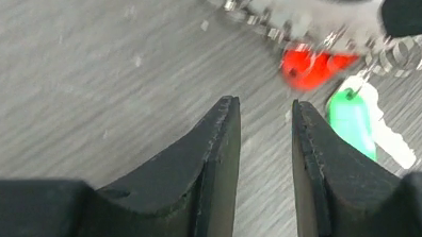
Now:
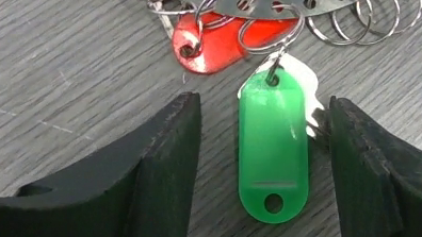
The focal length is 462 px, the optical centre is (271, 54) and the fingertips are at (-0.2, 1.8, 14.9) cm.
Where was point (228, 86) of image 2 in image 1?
[317, 100]
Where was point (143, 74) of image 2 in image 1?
[260, 90]
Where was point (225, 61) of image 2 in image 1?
[315, 82]
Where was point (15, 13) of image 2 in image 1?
[164, 39]
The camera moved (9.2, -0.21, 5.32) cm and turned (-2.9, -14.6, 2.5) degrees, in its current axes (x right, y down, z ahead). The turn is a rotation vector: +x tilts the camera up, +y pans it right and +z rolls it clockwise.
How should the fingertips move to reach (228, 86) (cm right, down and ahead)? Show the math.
In image 1: (317, 100)
Lens distortion: small
With the camera's turn undone = (317, 100) rotated by (2.9, 14.6, -2.5) degrees = (443, 74)
Disparity in x = 443 - 228 = 215 px
Pixels from centre = 443 - 271 = 172 px
Depth = (focal length × move right - pixels from centre × move ahead) / disparity = (462 × 9.2 - 172 × 5.32) / 215 = (4250.4 - 915.04) / 215 = 3335.36 / 215 = 15.5 cm
Right of the camera = (x - centre x) × depth / focal length = (228 - 271) × 15.5 / 462 = -1.4 cm
Down from the camera = (y - centre y) × depth / focal length = (86 - 54) × 15.5 / 462 = 1.1 cm
From the fingertips = (right, down, depth) - fingertips = (-1.4, 1.1, 15.5) - (-0.2, 1.8, 14.9) = (-1.2, -0.7, 0.6) cm
If I closed now, would that point be between the fingertips? maybe
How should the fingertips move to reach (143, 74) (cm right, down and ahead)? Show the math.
In image 1: (260, 90)
Lens distortion: small
With the camera's turn undone = (260, 90) rotated by (2.9, 14.6, -2.5) degrees = (381, 65)
Disparity in x = 381 - 143 = 238 px
Pixels from centre = 381 - 271 = 110 px
Depth = (focal length × move right - pixels from centre × move ahead) / disparity = (462 × 9.2 - 110 × 5.32) / 238 = (4250.4 - 585.2) / 238 = 3665.2 / 238 = 15.4 cm
Right of the camera = (x - centre x) × depth / focal length = (143 - 271) × 15.4 / 462 = -4.3 cm
Down from the camera = (y - centre y) × depth / focal length = (74 - 54) × 15.4 / 462 = 0.7 cm
From the fingertips = (right, down, depth) - fingertips = (-4.3, 0.7, 15.4) - (-0.2, 1.8, 14.9) = (-4.1, -1.1, 0.5) cm
If I closed now, would that point be between the fingertips? maybe
